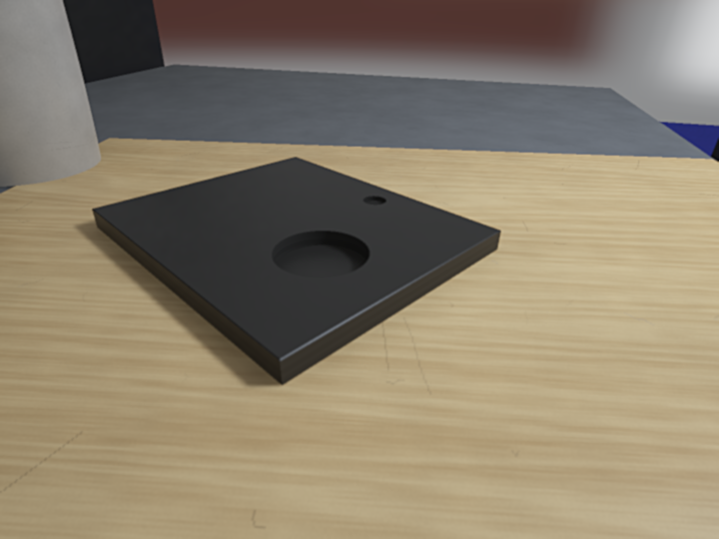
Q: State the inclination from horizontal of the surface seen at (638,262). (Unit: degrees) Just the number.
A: 0
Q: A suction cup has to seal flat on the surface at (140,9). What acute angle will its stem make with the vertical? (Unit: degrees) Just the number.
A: 90
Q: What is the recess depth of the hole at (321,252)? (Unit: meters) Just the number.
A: 0.01
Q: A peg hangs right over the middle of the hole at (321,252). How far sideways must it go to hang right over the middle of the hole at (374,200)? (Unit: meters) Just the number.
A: 0.07
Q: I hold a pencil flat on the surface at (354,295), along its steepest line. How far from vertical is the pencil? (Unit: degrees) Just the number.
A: 90
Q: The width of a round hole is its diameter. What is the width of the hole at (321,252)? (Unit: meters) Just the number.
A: 0.05
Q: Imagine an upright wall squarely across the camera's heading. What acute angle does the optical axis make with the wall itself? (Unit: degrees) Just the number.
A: 59
